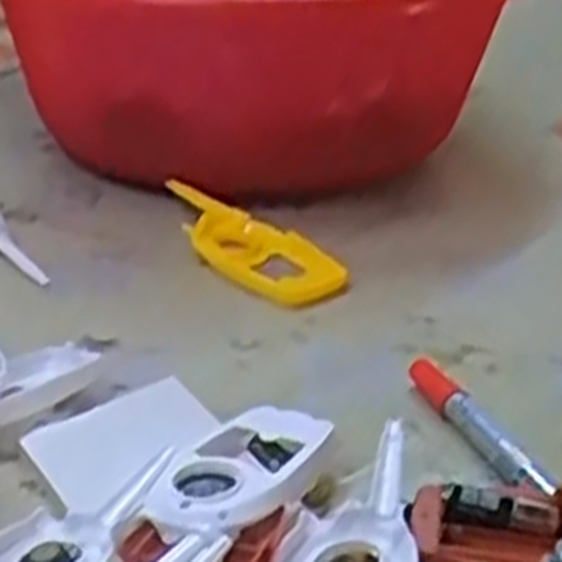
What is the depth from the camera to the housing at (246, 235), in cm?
77.3
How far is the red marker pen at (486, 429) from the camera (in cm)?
59.5
